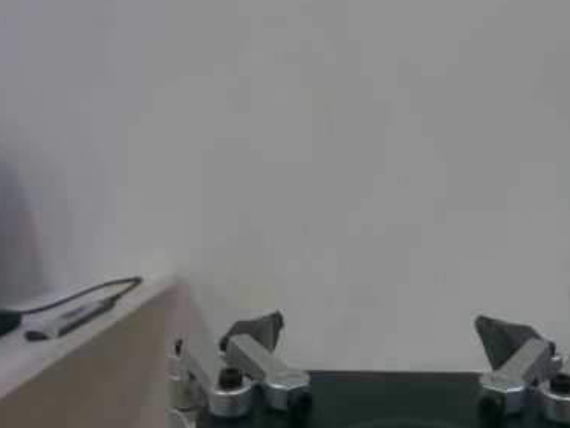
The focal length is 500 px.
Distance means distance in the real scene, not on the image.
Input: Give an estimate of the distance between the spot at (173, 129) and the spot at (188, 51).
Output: 4.1 in
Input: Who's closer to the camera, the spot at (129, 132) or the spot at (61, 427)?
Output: the spot at (129, 132)
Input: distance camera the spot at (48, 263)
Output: 31.0 in
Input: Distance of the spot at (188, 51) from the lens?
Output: 27.0 in
